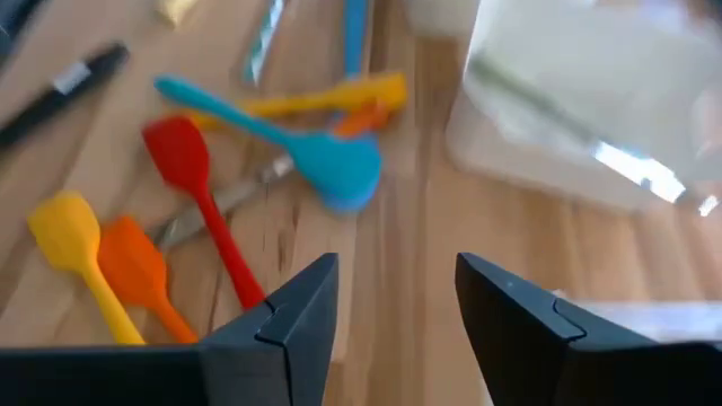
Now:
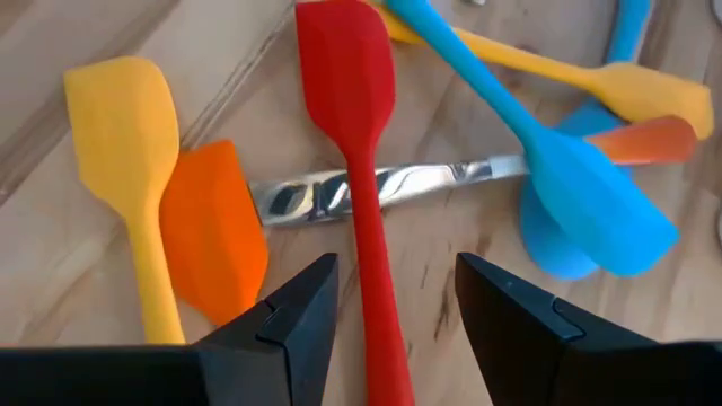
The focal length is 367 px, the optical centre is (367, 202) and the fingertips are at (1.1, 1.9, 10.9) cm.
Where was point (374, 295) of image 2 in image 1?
[234, 268]
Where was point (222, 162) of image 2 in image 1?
[126, 226]
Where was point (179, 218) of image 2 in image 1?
[111, 263]
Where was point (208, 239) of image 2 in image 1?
[130, 268]
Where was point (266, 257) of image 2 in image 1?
[166, 264]
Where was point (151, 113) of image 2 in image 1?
[79, 216]
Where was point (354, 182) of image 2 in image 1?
[200, 206]
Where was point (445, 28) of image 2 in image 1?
[231, 109]
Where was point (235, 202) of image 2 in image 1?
[139, 245]
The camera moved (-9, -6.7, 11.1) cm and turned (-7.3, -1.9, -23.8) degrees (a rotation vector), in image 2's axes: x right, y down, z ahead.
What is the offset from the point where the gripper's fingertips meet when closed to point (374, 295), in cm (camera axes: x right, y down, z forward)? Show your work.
In image 1: (234, 268)
Lens distortion: small
With the camera's turn undone = (234, 268) rotated by (7.3, 1.9, 23.8) degrees = (242, 166)
Shift in x = 242 − 374 = -132 px
Pixels from centre = 242 − 367 = -125 px
Depth = (focal length × move right − pixels from centre × move ahead) / shift = (367 × (-9) − (-125) × 11.1) / (-132) = (-3303 − (-1387.5)) / (-132) = -1915.5 / (-132) = 14.5 cm
Right of the camera = (x − centre x) × depth / focal length = (374 − 367) × 14.5 / 367 = 0.3 cm
Down from the camera = (y − centre y) × depth / focal length = (295 − 202) × 14.5 / 367 = 3.7 cm
From the fingertips = (right, down, depth) − fingertips = (0.3, 3.7, 14.5) − (1.1, 1.9, 10.9) = (-0.8, 1.8, 3.6) cm
Would the fingertips close on that exact spot? no
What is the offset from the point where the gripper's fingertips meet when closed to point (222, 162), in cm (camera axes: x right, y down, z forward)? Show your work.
In image 1: (126, 226)
Lens distortion: small
With the camera's turn undone = (126, 226) rotated by (7.3, 1.9, 23.8) degrees = (159, 84)
Shift in y = 84 − 162 = -78 px
Pixels from centre = 84 − 202 = -118 px
Depth = (focal length × move down − pixels from centre × move ahead) / shift = (367 × (-6.7) − (-118) × 11.1) / (-78) = (-2458.9 − (-1309.8)) / (-78) = -1149.1 / (-78) = 14.7 cm
Right of the camera = (x − centre x) × depth / focal length = (222 − 367) × 14.7 / 367 = -5.8 cm
Down from the camera = (y − centre y) × depth / focal length = (162 − 202) × 14.7 / 367 = -1.6 cm
From the fingertips = (right, down, depth) − fingertips = (-5.8, -1.6, 14.7) − (1.1, 1.9, 10.9) = (-6.9, -3.5, 3.8) cm
Would the fingertips close on that exact spot? no
